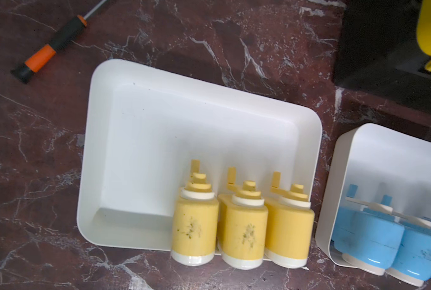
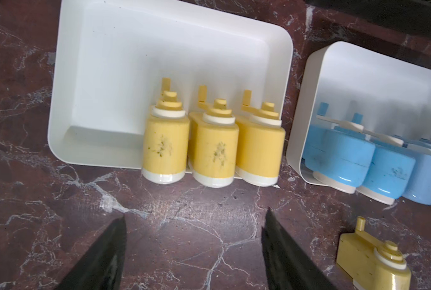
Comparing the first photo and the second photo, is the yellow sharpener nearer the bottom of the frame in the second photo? no
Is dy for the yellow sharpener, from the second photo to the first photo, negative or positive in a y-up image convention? negative
